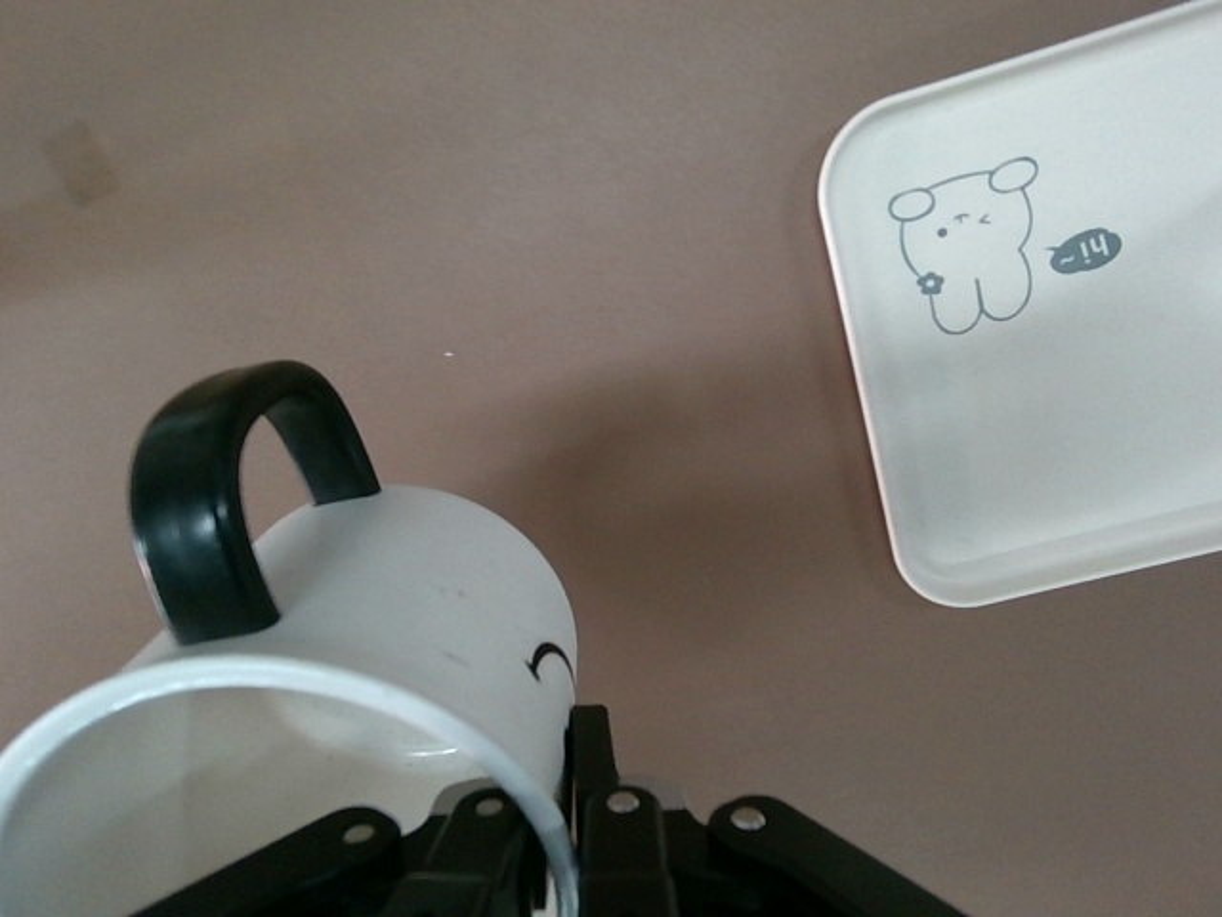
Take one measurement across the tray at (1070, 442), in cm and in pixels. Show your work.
True size ~ 22.4 cm
Edge pixels: (1010, 61), (1121, 573)
Size in the image = sqrt((1121 - 1010)**2 + (573 - 61)**2) = 524 px
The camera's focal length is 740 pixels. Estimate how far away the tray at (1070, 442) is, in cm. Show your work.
Depth = focal length * true size / size in the image = 740 * 22.4 / 524 = 31.6 cm
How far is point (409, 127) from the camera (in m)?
0.304
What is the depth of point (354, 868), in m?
0.102
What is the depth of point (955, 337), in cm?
31.2
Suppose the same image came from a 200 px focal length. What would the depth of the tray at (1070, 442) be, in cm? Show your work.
Depth = focal length * true size / size in the image = 200 * 22.4 / 524 = 8.5 cm
